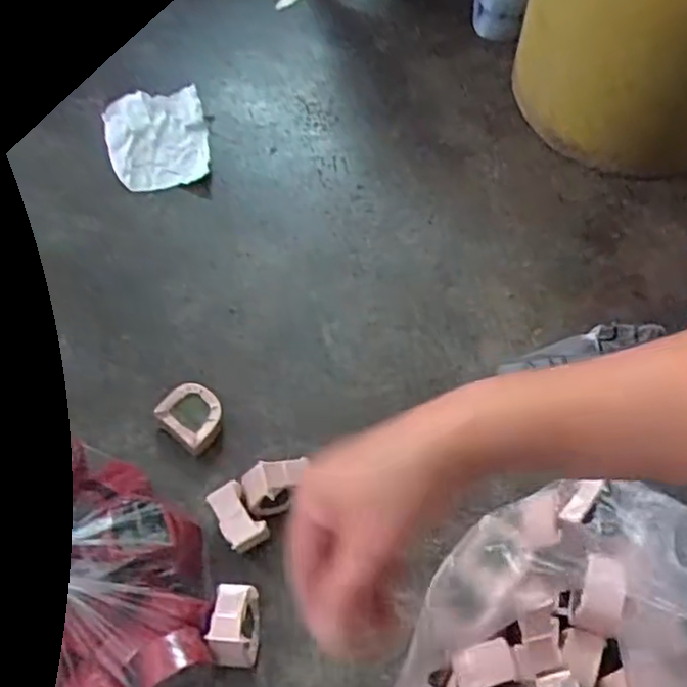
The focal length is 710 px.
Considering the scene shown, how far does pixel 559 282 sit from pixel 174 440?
0.377 metres

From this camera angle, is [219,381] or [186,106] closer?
[219,381]

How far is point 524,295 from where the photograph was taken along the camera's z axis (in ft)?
2.151

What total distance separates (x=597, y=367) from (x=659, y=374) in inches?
1.05

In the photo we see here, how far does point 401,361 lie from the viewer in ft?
2.032

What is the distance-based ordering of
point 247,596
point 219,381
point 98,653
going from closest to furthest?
1. point 98,653
2. point 247,596
3. point 219,381

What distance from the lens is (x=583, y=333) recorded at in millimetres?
621

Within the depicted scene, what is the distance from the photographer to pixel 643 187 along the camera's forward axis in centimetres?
71.8

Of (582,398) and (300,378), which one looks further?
(300,378)

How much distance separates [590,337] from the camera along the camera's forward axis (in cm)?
61.6

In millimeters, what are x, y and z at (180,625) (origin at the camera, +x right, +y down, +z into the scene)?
(-107, 185, 468)

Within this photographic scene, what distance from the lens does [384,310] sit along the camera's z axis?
64.2cm

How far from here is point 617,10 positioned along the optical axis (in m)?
0.618

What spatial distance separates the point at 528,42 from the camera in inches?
26.53

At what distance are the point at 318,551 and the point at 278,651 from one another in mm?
203

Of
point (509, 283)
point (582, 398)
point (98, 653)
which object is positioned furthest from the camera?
point (509, 283)

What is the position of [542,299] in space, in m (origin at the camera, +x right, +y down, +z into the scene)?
(0.182, -0.041, 0.650)

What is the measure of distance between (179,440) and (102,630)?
0.521 feet

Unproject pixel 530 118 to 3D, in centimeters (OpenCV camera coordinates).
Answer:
(19.3, -23.3, 73.6)

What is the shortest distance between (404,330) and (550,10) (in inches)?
12.28

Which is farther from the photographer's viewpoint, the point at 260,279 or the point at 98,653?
the point at 260,279

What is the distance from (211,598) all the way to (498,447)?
0.875 feet

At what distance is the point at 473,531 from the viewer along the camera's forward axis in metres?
0.500
